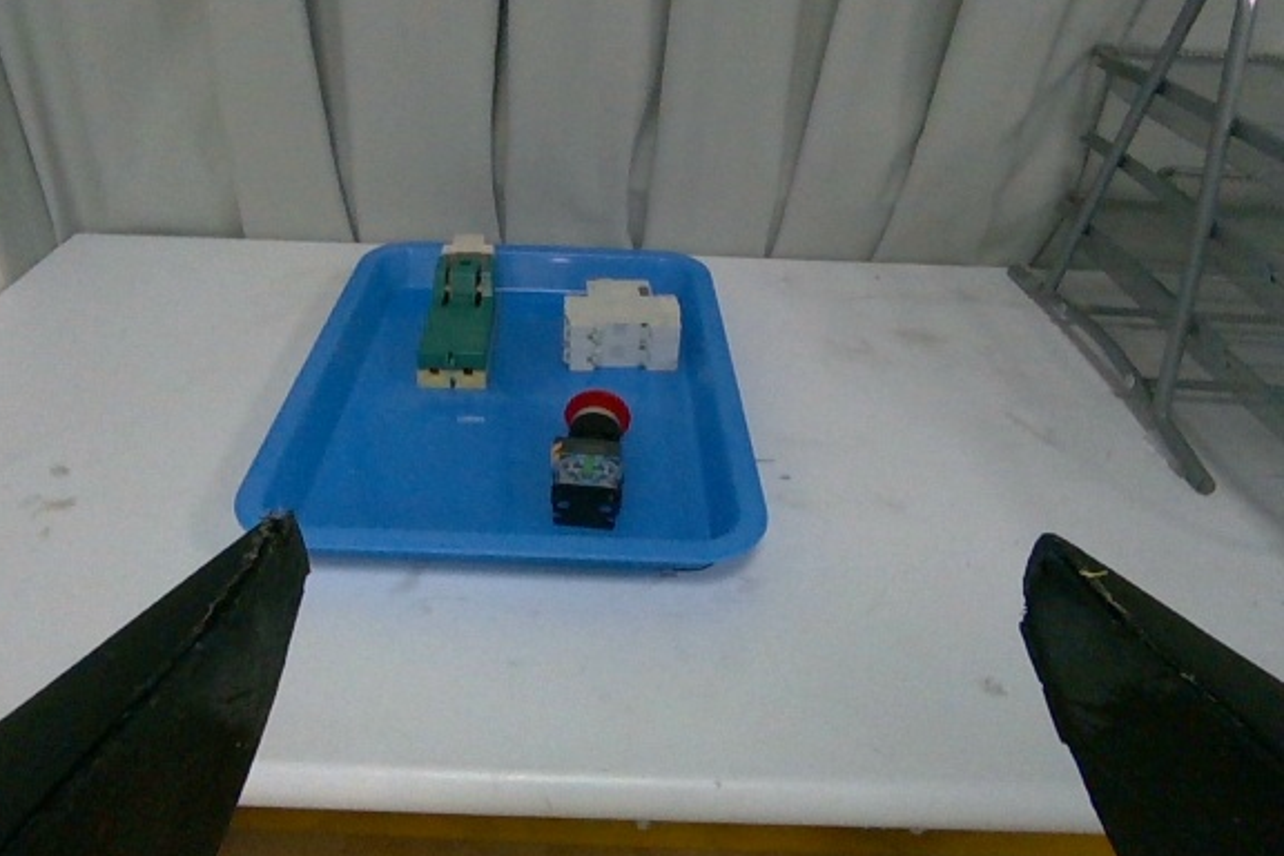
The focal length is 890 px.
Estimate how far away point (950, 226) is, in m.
0.708
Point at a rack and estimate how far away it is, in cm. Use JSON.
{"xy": [1222, 103], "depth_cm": 49.4}
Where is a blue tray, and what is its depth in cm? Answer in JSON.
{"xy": [395, 469], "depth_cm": 50.3}
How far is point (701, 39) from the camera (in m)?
0.624
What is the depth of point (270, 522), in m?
0.095
